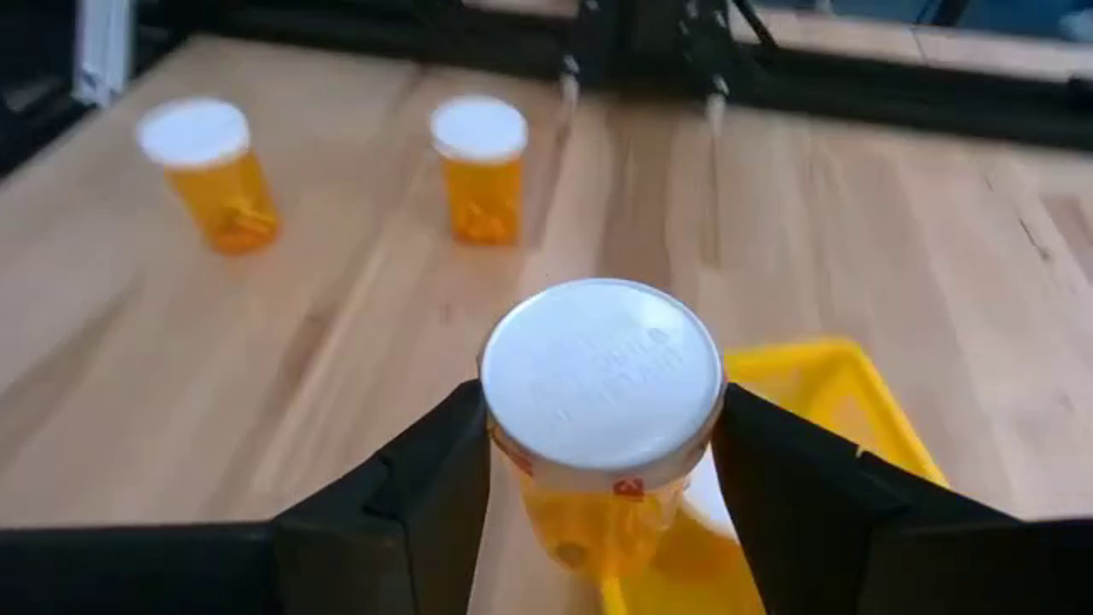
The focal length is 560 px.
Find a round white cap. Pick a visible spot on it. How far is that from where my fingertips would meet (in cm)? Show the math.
Where the fingertips would meet: pixel (612, 404), depth ≈ 10.9 cm
Round white cap: pixel (480, 127), depth ≈ 27.2 cm
Ahead = object depth - fingertip depth = 27.2 - 10.9 = 16.3 cm
Right of the fingertips ≈ -4.9 cm
Down from the fingertips ≈ -10.8 cm
Straight-line distance = √(ahead² + right² + down²) = √(16.3² + (-4.9)² + (-10.8)²) = 20.2 cm
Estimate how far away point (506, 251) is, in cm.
30.6
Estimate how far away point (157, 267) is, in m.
0.29
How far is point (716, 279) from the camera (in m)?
0.30
